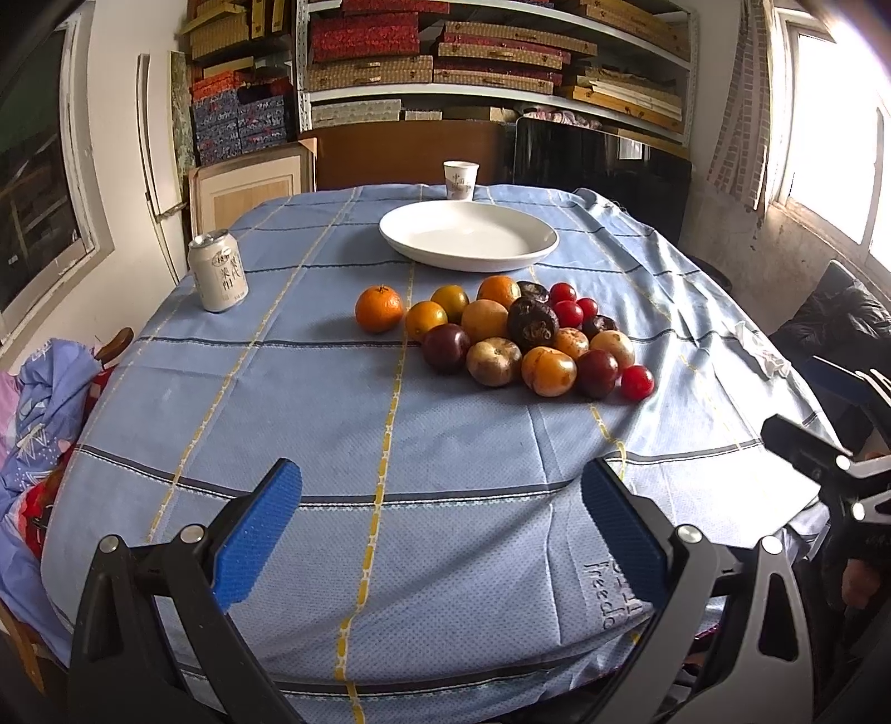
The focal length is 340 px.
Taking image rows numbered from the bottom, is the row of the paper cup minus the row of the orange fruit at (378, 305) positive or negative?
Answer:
positive
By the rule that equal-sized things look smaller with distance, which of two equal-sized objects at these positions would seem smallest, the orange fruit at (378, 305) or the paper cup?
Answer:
the paper cup
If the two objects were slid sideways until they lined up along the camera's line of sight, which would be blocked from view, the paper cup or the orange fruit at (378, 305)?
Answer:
the paper cup
